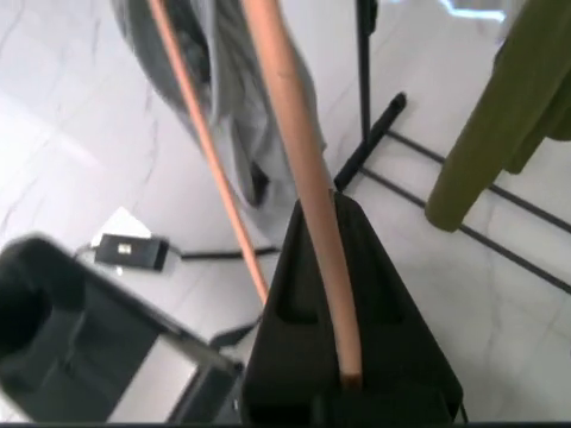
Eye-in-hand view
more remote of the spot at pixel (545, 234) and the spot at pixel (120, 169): the spot at pixel (120, 169)
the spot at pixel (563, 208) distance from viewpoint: 100 cm
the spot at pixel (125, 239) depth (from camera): 117 cm
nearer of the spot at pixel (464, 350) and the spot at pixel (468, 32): the spot at pixel (464, 350)
